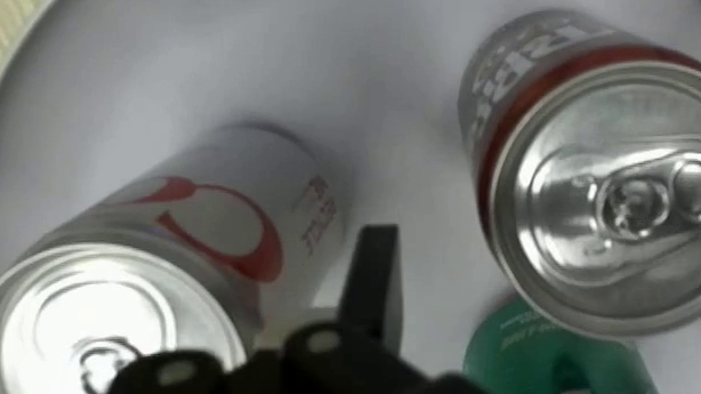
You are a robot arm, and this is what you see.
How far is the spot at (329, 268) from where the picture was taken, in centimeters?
About 25.8 cm.
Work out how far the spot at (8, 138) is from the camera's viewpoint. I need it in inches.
Roughly 10.4 in from the viewpoint.
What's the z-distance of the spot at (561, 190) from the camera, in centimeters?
Maybe 16.0 cm.
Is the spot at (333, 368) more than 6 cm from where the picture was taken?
Yes.
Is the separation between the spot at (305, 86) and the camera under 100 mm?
No.
